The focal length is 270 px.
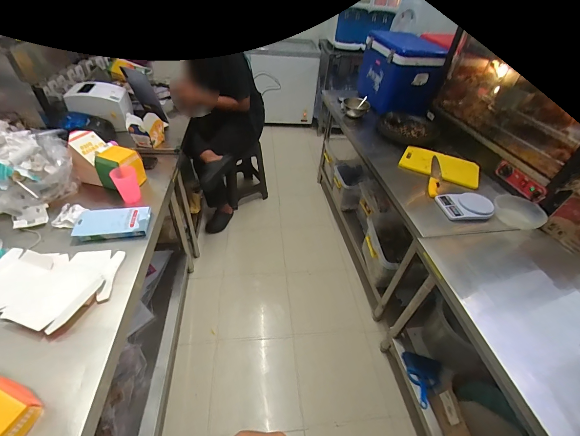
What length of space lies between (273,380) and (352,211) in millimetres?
1101

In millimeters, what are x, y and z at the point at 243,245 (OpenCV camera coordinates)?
(-324, 189, 1914)

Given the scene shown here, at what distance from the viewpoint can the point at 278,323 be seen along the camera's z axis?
151.6 cm

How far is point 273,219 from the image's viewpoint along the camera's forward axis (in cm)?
210.2

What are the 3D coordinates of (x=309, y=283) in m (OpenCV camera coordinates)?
(0.118, 0.403, 1.689)

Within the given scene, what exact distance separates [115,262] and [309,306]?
3.475 ft

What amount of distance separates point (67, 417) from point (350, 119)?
172.6cm

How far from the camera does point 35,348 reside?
24.11 inches

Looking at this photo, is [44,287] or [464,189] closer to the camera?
[44,287]

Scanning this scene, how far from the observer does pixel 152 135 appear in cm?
117.6

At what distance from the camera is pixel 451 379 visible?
104.9cm

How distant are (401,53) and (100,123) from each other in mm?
1480

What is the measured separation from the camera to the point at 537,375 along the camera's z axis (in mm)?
668

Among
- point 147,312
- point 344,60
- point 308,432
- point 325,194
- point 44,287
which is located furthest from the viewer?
point 344,60

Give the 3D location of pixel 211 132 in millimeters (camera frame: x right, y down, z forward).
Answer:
(-480, -521, 1683)

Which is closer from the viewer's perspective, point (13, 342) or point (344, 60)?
point (13, 342)

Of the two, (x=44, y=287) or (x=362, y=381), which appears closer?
(x=44, y=287)

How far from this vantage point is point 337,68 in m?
2.60

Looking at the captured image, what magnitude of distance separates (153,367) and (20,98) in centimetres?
115.7

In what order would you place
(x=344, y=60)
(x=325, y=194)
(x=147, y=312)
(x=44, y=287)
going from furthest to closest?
(x=344, y=60)
(x=325, y=194)
(x=147, y=312)
(x=44, y=287)

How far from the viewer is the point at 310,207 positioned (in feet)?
7.20

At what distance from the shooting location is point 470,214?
995 millimetres

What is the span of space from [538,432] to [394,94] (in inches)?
57.85
